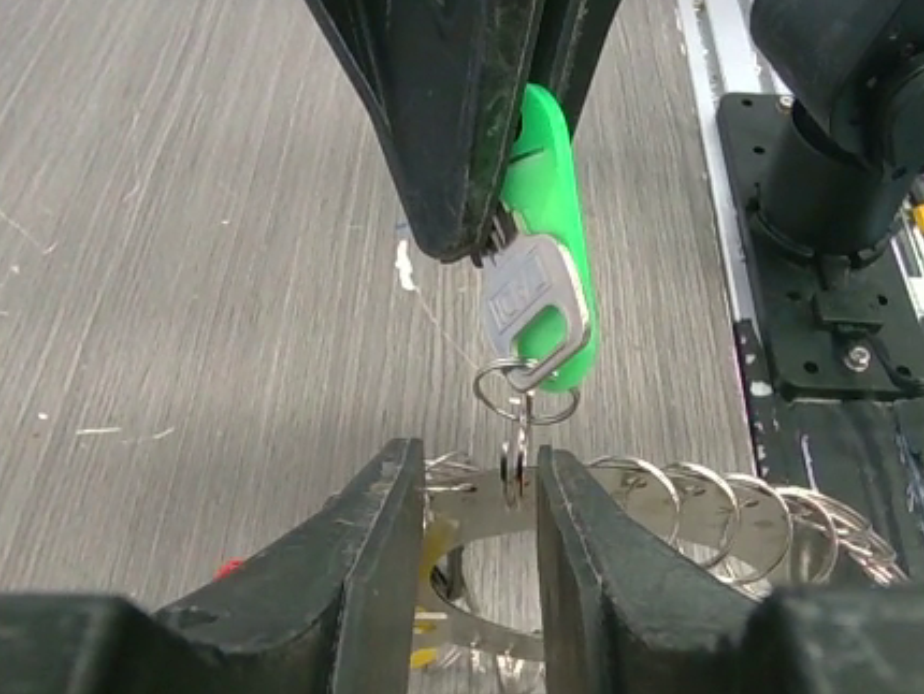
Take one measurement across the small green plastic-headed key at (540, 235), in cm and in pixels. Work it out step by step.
True span ≈ 4.5 cm
Edge pixels: (540, 89), (540, 387)
Span in the image = 387 - 89 = 298 px
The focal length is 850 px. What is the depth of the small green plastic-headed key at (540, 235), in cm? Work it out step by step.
Distance = focal length * true span / span in the image = 850 * 4.5 / 298 = 12.8 cm
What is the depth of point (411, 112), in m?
0.135
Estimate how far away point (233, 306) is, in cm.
37.8
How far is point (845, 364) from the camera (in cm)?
36.0
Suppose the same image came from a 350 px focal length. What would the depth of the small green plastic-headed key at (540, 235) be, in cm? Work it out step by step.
Distance = focal length * true span / span in the image = 350 * 4.5 / 298 = 5.3 cm
